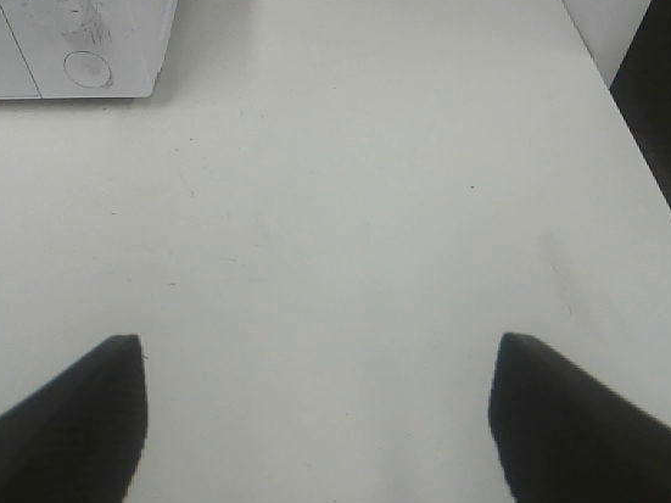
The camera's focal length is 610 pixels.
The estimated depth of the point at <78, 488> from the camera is 9.0 centimeters.
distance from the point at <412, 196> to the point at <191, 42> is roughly 28.0 centimeters
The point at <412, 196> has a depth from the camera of 47.0 centimeters.
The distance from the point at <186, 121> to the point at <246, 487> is 30.6 centimeters.
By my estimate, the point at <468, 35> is 60.2 centimeters from the camera.
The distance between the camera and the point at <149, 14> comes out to 48.7 centimeters.
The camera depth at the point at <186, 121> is 51.3 centimeters.
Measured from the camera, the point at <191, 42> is 58.1 centimeters away.
